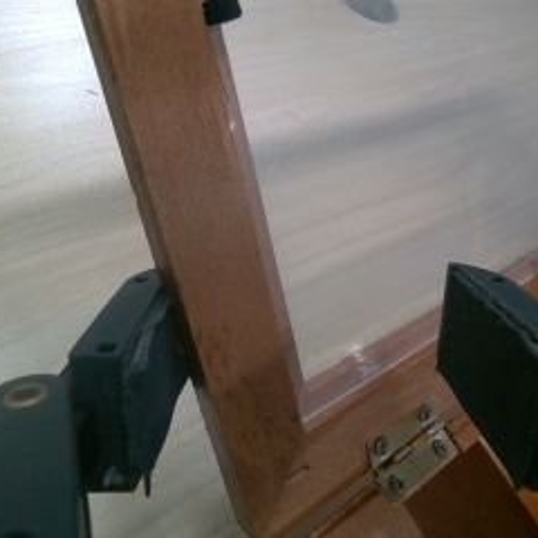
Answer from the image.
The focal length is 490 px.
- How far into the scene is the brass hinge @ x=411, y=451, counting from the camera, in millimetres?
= 103
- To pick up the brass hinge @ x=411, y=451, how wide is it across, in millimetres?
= 14
